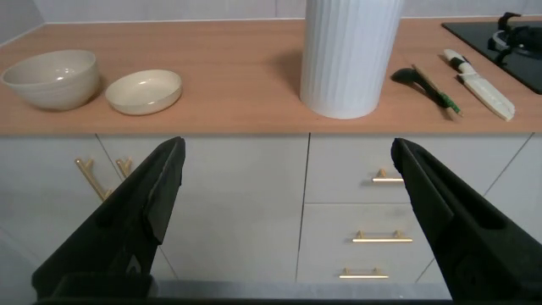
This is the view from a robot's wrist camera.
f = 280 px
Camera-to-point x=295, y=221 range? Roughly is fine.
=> 65 centimetres.
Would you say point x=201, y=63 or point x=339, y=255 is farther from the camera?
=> Point x=339, y=255.
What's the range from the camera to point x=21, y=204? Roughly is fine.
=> 65 centimetres.
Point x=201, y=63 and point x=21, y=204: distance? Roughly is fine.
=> 54 centimetres.
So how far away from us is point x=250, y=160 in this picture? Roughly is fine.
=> 51 centimetres.
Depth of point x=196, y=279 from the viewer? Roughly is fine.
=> 98 centimetres.
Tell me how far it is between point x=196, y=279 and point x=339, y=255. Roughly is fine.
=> 53 centimetres.
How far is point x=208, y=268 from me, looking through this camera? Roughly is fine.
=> 90 centimetres.
